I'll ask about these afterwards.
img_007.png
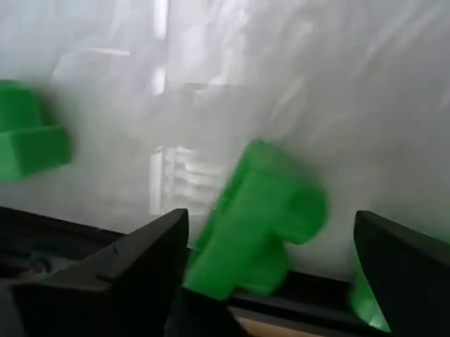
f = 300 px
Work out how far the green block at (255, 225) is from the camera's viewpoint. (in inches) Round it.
5 in
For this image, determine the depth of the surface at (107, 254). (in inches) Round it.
3 in
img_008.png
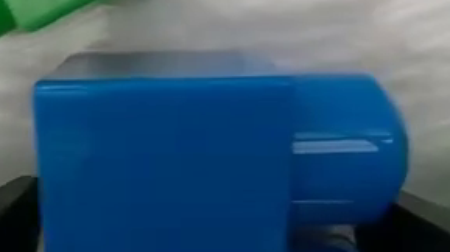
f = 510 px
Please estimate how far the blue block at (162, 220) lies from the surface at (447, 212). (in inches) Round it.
2 in
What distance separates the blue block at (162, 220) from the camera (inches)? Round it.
3 in
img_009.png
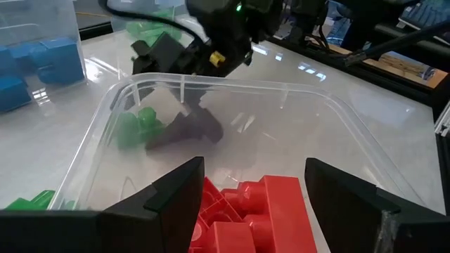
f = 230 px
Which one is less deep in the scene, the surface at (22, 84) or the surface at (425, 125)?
The surface at (22, 84)
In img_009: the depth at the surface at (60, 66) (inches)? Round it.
14 in
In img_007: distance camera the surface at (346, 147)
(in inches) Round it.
5 in
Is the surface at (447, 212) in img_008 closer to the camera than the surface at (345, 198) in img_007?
Yes
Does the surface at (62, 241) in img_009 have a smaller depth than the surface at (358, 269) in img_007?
Yes
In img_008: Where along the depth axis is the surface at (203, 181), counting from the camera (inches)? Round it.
3 in
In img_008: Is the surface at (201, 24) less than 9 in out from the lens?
Yes
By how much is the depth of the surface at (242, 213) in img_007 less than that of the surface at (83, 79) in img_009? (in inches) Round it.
11 in
